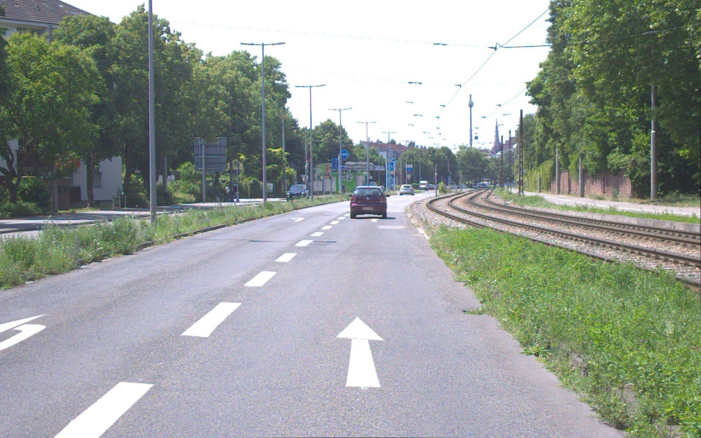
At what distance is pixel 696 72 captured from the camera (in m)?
57.8

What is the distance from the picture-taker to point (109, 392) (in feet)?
29.8

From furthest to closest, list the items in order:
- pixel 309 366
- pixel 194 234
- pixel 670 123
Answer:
pixel 670 123
pixel 194 234
pixel 309 366

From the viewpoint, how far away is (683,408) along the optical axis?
24.5 ft

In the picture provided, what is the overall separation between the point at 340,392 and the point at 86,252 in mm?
13782

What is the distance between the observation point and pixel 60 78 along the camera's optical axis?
61.6 meters

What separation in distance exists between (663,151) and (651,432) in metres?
62.7

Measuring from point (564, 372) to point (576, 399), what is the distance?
1.29m

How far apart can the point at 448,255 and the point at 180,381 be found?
16913mm

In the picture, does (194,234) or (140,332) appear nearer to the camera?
(140,332)

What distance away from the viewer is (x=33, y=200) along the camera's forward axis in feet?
213

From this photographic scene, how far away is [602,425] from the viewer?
8.24 meters

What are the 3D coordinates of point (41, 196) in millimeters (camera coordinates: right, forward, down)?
(-16331, 66651, -937)

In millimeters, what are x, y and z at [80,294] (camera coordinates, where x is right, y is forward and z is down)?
(-3753, 17556, 1108)

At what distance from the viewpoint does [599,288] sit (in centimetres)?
1410

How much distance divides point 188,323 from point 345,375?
13.0 feet

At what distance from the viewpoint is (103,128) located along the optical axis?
68.8 m

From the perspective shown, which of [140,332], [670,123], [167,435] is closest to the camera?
[167,435]

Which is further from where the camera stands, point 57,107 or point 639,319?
point 57,107

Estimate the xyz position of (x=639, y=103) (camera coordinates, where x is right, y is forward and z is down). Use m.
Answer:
(17.06, 73.29, -6.44)

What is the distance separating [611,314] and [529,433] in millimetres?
3184

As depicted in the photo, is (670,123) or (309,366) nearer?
(309,366)

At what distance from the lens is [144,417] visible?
8241mm
